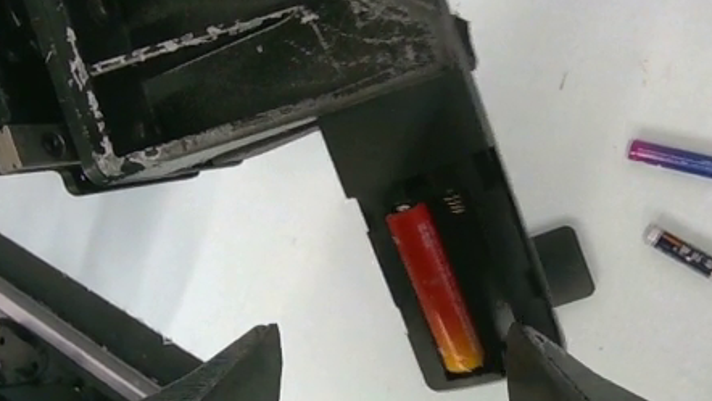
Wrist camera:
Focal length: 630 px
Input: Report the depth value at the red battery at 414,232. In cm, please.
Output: 14.5 cm
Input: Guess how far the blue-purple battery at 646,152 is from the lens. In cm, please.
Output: 30.3 cm
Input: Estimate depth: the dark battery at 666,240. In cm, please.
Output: 29.7 cm
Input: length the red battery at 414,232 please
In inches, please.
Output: 1.6 in
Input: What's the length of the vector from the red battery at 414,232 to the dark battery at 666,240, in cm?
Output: 19.6 cm
